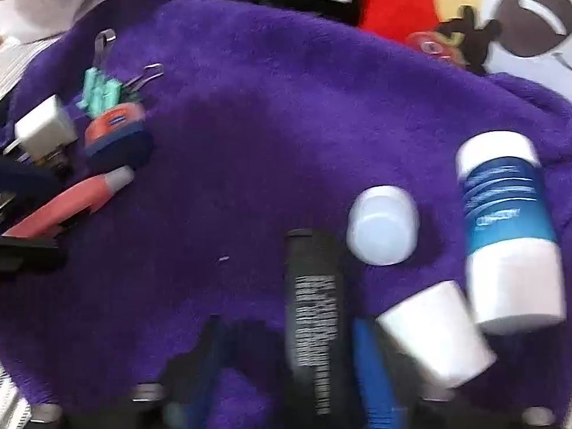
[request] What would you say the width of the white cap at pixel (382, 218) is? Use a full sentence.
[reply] The white cap at pixel (382, 218) is approximately 2.5 cm in width.
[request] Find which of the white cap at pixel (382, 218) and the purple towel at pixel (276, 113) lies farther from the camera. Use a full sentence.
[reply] Of the white cap at pixel (382, 218) and the purple towel at pixel (276, 113), the one farther from the camera is the purple towel.
